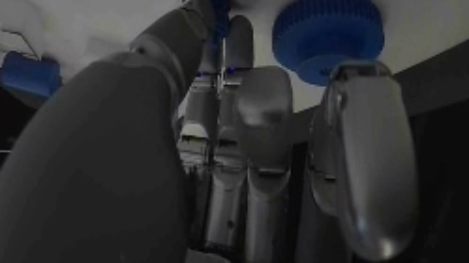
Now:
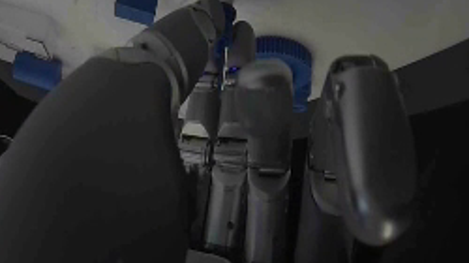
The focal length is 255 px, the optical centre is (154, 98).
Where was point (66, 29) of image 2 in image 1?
[53, 16]
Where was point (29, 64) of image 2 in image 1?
[18, 67]
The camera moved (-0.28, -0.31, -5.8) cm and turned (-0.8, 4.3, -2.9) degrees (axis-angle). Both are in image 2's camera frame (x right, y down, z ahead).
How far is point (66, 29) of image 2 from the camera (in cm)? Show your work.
In image 1: (53, 16)
Lens distortion: too large to triangulate
Depth ≈ 22.6 cm
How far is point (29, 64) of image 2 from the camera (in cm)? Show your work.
In image 1: (18, 67)
Lens distortion: too large to triangulate
Depth ≈ 29.1 cm
